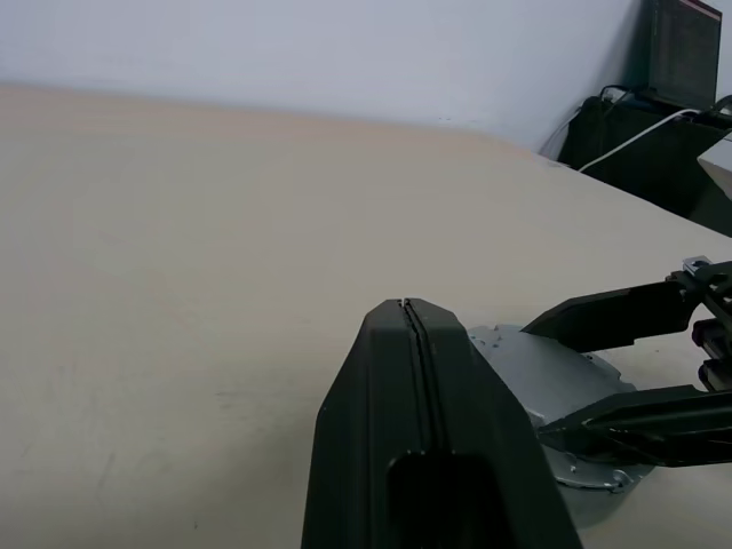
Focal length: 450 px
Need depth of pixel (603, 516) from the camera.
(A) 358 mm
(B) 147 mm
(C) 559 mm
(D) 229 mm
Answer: (B)
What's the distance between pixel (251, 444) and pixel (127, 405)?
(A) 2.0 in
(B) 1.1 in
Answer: (A)
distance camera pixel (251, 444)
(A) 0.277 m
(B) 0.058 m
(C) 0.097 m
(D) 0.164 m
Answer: (D)
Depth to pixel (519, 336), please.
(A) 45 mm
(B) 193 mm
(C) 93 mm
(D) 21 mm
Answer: (B)
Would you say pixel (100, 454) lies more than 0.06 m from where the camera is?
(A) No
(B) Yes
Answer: (B)
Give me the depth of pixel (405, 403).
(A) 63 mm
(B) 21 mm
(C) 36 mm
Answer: (A)
